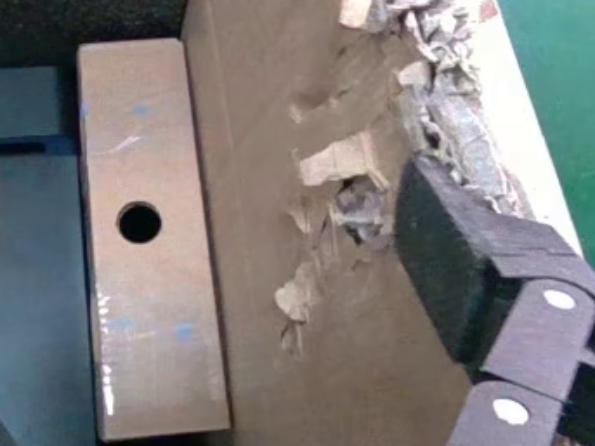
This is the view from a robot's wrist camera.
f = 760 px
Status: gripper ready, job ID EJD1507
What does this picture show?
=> It shows a dark gripper next to torn, battered brown cardboard, with a long tan piece with a round dark hole on the left.
Looking at this photo, what's the depth of the box at (x=153, y=235)? A rough figure will do. Tell me briefly.
=> Approximately 13 in.
What's the distance between point (x=290, y=92) and the box at (x=153, y=235)? A rough figure will do. Tell me briefly.
=> Around 5 in.
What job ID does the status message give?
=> EJD1507
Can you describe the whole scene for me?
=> A large brown cardboard surface fills the middle, with ripped patches and a shredded, greyish edge toward the upper right. To its left is a long tan piece with a round hole and a few blue marks, beside something blue-grey. A dark gripper with pale round spots reaches in from the lower right, and a green surface shows in the upper right corner.
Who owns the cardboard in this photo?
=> The photo can't tell me who owns it.
